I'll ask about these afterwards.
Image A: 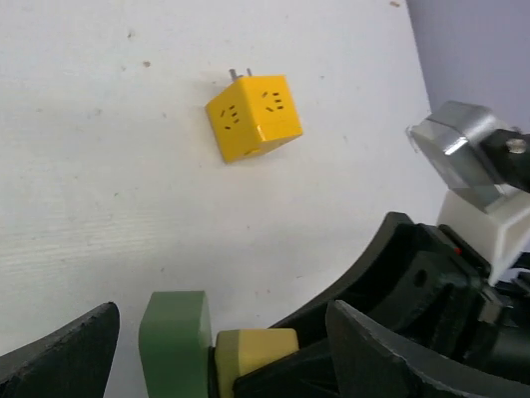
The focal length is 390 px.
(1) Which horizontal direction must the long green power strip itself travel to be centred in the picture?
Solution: right
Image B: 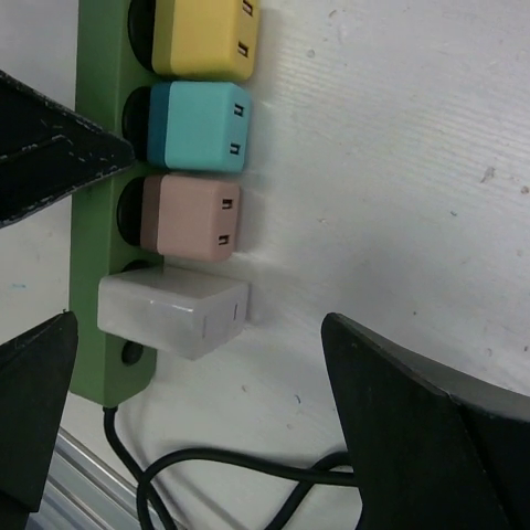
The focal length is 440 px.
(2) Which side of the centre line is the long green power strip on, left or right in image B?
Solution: left
